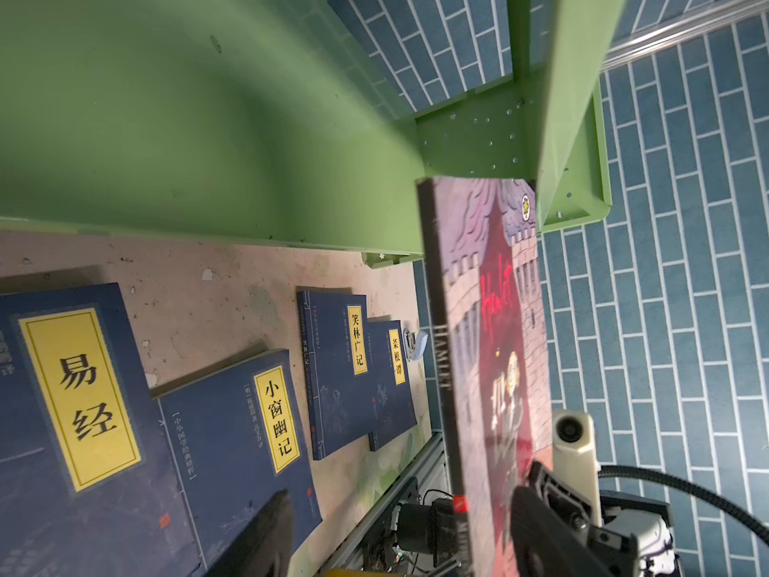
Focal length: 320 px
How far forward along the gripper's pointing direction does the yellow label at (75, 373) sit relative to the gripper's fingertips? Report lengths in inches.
3.5
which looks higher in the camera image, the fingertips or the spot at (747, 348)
the spot at (747, 348)
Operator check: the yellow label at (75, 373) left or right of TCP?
left
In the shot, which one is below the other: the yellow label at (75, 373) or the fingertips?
the fingertips
